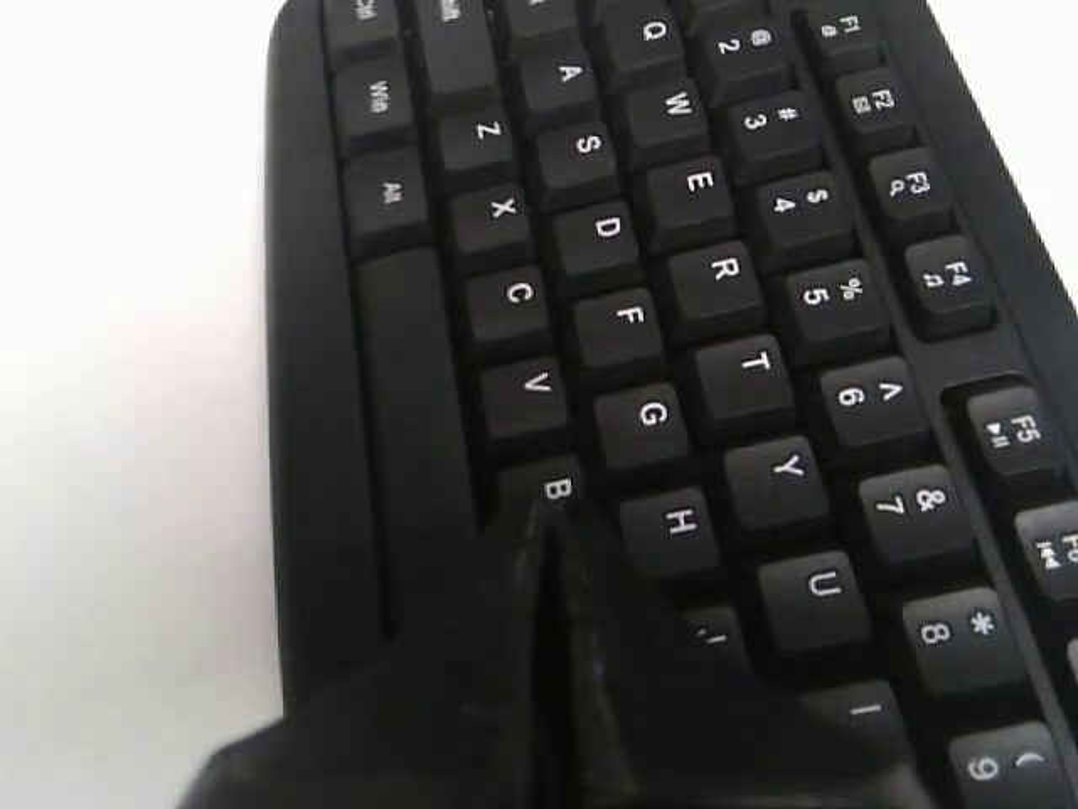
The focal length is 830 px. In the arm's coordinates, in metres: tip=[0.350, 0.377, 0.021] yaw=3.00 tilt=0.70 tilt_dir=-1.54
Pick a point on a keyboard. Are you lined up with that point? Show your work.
Keyboard: pixel (694, 265)
Going straight down, the gripper lands at: (556, 610)
Gap right in the image: about 0.025 m
Gap up in the image: about 0.061 m
Image right, in the arm's axes = (cos(yaw), sin(yaw)) = (cos(3.00), sin(3.00)) = (-0.990, 0.141)
Image up, in the arm's axes = (-sin(yaw), cos(yaw)) = (-0.141, -0.990)
Move = gap right * image right + gap up * image up = 0.025 * (-0.990, 0.141) + 0.061 * (-0.141, -0.990) = (-0.033, -0.057) m
Target = tip + move = (0.350, 0.377) + (-0.033, -0.057) = (0.317, 0.320) m
Distance to move = sqrt((-0.033)^2 + (-0.057)^2) = 0.066 m
Lined up (within 0.02 m)? 0.066 >= 0.02, so no
